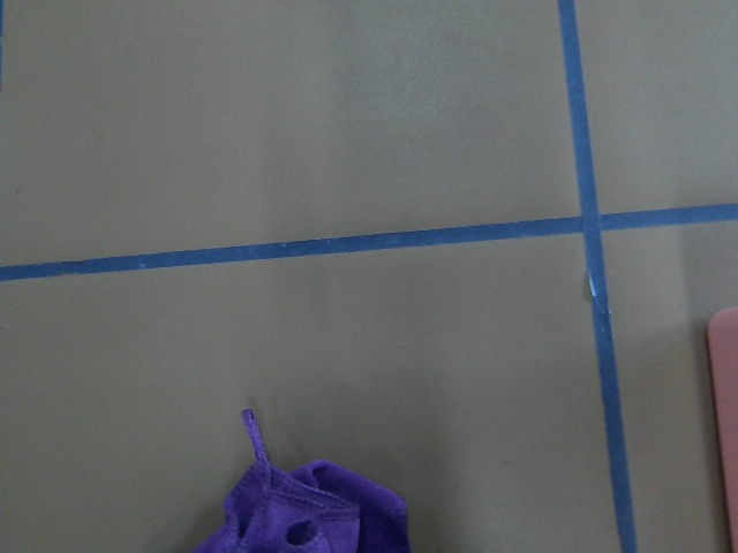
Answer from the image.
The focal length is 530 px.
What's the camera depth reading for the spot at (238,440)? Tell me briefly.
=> About 0.335 meters from the camera.
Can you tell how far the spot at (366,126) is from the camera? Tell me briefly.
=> Somewhere near 0.345 meters.
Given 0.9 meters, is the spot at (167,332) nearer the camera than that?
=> yep
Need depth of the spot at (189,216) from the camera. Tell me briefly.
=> Approximately 0.353 meters.
